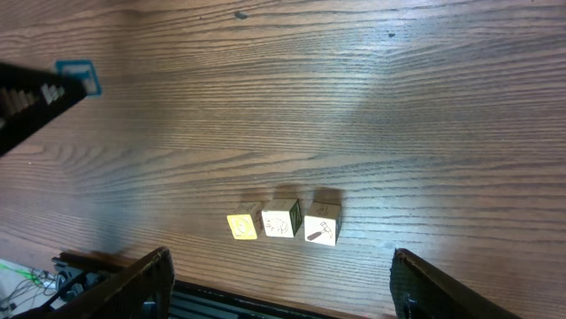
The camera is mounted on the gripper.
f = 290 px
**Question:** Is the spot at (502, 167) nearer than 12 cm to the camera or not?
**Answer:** no

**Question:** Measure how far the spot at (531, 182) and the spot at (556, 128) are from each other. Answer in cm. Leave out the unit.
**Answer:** 4.3

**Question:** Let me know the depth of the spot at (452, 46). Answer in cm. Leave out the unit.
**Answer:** 21.4

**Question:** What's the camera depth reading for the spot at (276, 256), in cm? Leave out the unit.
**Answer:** 34.4

